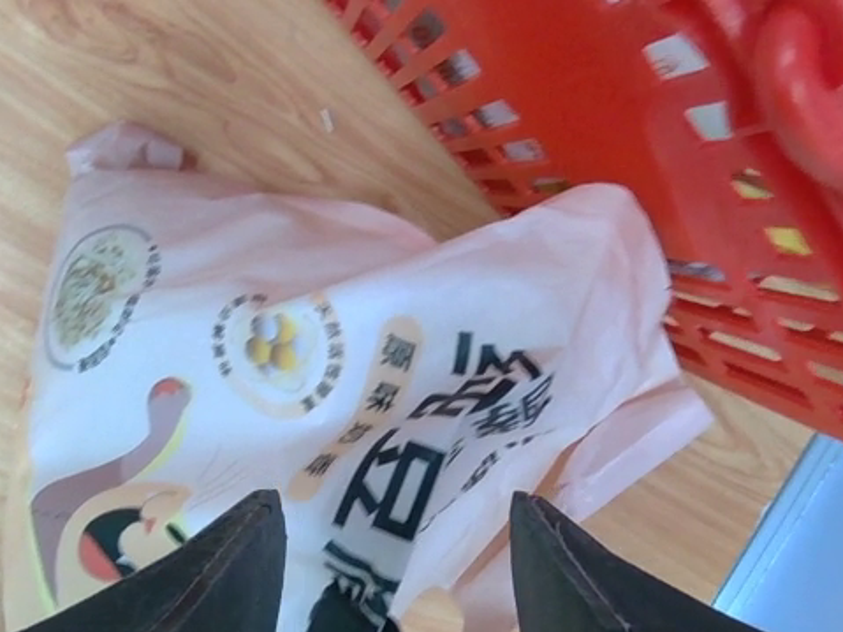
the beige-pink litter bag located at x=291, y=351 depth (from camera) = 7.7 inches
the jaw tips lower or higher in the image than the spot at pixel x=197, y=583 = Higher
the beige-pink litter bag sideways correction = Left by 0.9 inches
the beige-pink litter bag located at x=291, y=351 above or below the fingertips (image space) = Above
